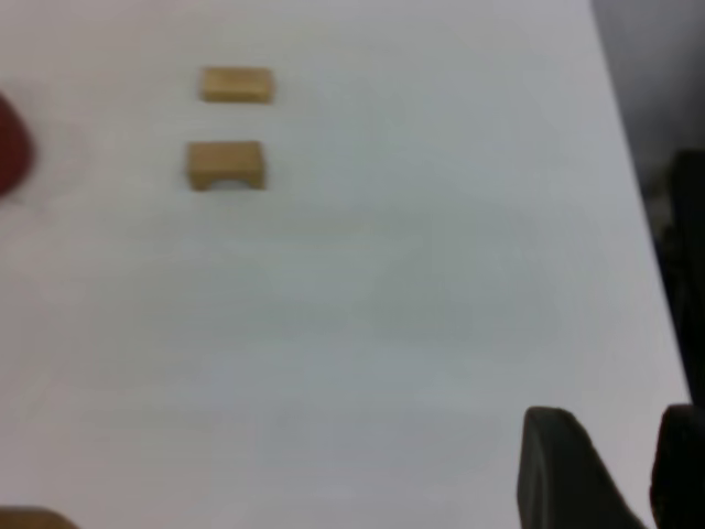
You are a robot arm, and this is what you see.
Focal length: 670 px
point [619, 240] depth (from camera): 53.8cm.
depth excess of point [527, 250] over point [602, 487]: 43.5cm.
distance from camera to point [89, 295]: 50.2cm.
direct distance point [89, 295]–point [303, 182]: 18.8cm.
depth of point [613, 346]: 49.7cm.
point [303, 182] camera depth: 55.4cm.
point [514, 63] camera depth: 62.0cm.
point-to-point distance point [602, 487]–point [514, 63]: 58.1cm.
